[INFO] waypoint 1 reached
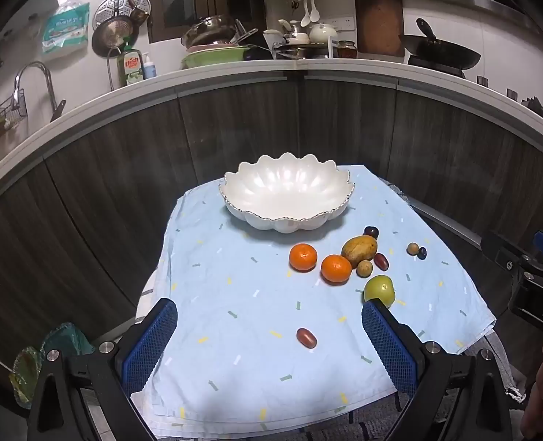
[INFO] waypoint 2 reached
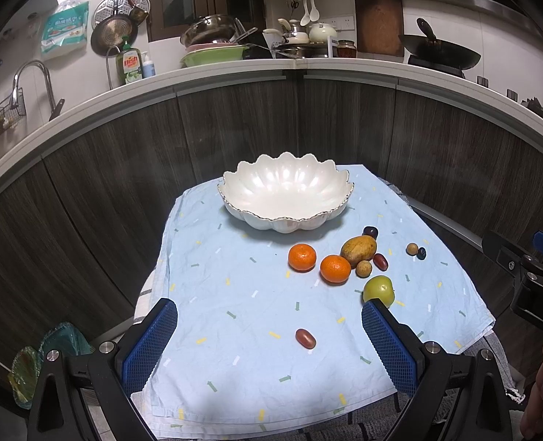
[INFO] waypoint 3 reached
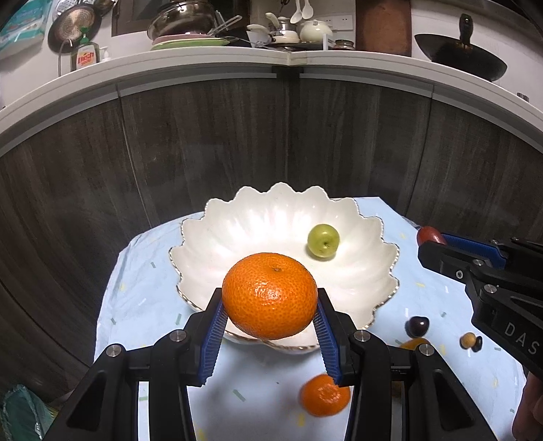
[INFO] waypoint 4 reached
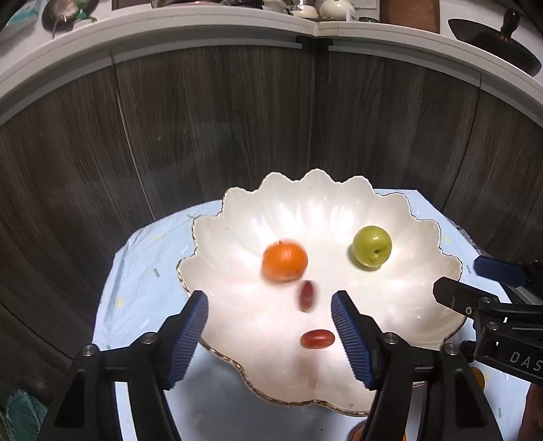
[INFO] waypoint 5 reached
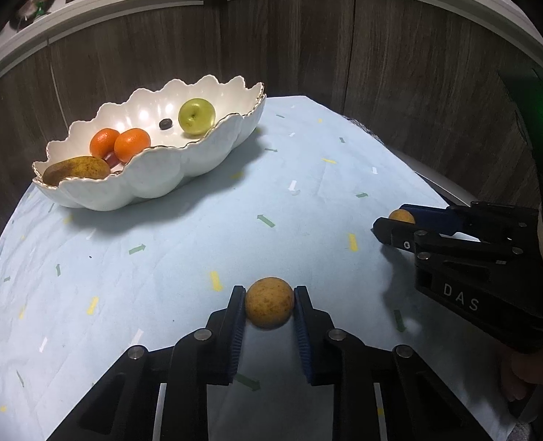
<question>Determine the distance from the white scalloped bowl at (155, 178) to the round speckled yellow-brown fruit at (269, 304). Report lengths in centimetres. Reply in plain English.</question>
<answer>Estimated: 11.1 centimeters.</answer>
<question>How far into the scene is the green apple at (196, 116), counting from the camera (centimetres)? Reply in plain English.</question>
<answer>The camera is 23.8 centimeters from the green apple at (196, 116).</answer>
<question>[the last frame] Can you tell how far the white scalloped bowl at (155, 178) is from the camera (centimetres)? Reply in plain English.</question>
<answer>The depth is 13.8 centimeters.</answer>
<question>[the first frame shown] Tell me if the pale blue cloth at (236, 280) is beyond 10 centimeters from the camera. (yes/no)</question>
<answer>yes</answer>
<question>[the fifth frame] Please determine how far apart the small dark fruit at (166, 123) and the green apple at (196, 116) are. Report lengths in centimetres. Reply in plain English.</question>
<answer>I'd say 8.3 centimeters.</answer>
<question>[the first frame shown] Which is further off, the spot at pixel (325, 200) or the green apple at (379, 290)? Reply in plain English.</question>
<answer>The spot at pixel (325, 200) is further.</answer>
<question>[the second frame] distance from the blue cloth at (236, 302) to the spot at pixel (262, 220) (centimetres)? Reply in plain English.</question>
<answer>Somewhere around 14.0 centimeters.</answer>
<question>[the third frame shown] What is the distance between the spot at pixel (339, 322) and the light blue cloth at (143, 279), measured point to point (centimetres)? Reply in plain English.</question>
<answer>Best guess: 30.3 centimeters.</answer>
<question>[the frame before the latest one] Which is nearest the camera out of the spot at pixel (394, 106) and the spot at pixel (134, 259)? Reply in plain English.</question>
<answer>The spot at pixel (134, 259) is closer.</answer>
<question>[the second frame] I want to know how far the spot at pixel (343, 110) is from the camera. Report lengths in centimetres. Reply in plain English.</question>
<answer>The depth is 63.7 centimeters.</answer>
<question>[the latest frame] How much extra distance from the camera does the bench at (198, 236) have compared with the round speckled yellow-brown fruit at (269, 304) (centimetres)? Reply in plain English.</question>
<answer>5.7 centimeters more distance.</answer>
